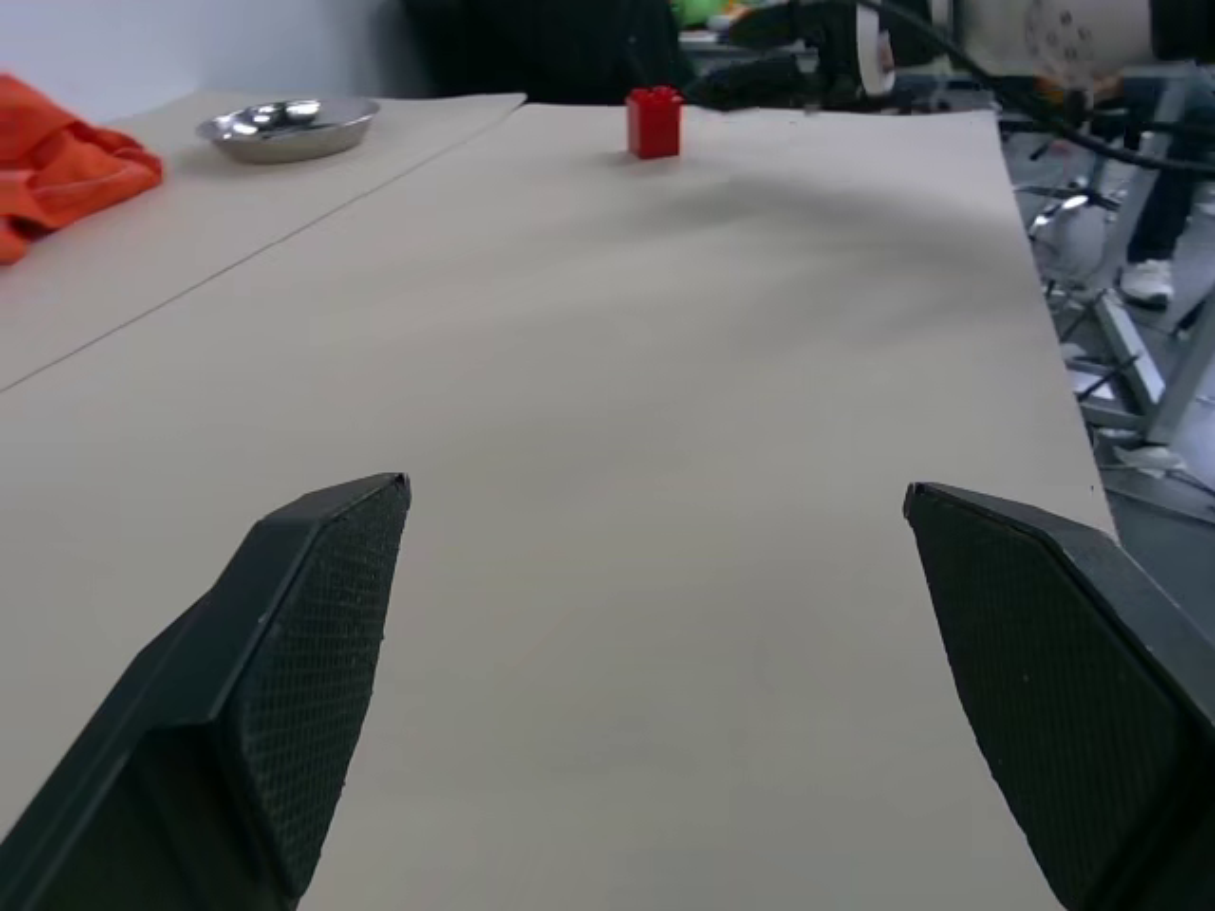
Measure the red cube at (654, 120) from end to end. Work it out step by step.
Actual span ~ 4.6 cm
Opposite edges: (654, 90), (654, 158)
Span in the image = 158 - 90 = 68 px
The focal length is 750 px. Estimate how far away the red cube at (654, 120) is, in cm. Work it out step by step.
Distance = focal length * actual span / span in the image = 750 * 4.6 / 68 = 50.7 cm
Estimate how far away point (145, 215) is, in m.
0.53
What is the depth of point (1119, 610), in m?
0.07
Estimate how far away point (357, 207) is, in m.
0.51
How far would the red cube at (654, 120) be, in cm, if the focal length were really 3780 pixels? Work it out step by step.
Distance = focal length * actual span / span in the image = 3780 * 4.6 / 68 = 255.7 cm
